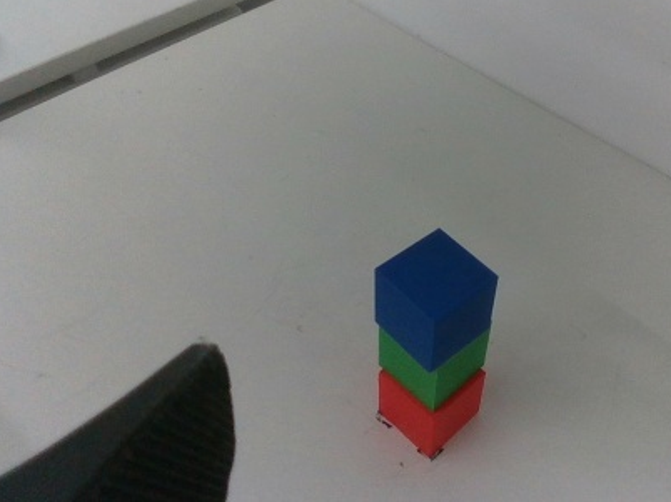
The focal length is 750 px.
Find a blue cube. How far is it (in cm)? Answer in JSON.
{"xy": [434, 284], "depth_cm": 41.1}
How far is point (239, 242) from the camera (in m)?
0.618
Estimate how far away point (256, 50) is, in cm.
79.9
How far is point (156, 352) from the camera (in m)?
0.545
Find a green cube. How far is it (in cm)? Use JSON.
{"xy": [434, 384], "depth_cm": 44.4}
